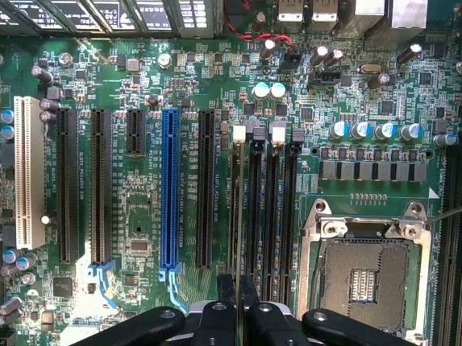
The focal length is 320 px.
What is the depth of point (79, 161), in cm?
18.5
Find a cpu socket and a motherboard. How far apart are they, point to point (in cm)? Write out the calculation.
Cpu socket: pixel (365, 282), depth: about 18.7 cm
Motherboard: pixel (145, 208), depth: about 18.8 cm
Offset across the image: about 13.7 cm
Depth offset = 18.8 - 18.7 = 0.1 cm
Distance = sqrt(offset across the image^2 + depth offset^2) = sqrt(13.7^2 + 0.1^2) = 13.7 cm
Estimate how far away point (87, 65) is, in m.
0.182
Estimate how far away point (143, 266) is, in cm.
19.0
